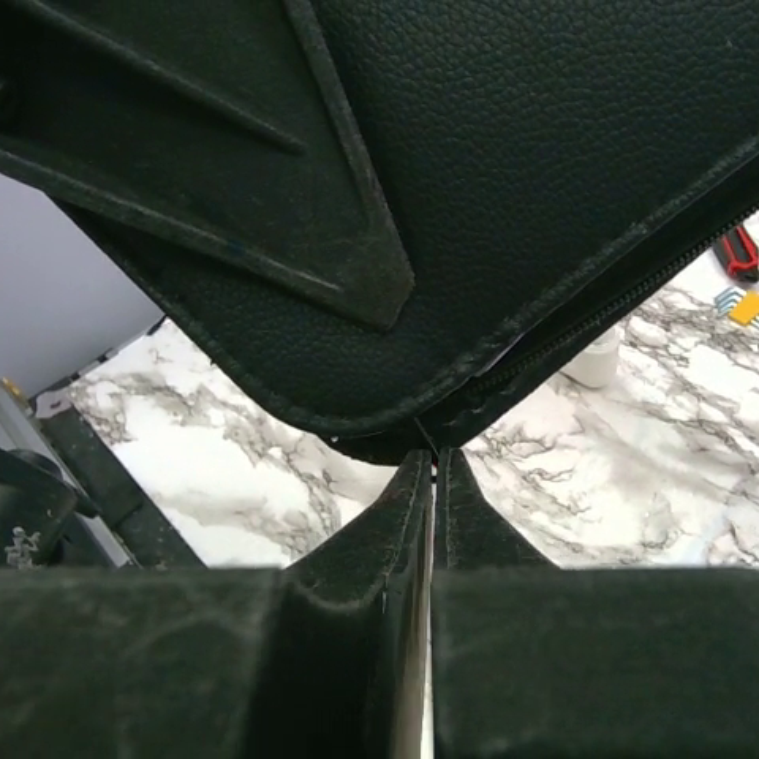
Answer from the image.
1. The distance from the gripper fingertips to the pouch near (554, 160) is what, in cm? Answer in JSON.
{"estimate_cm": 7.3}
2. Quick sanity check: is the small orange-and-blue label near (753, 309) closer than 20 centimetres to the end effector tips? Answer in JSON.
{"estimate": false}
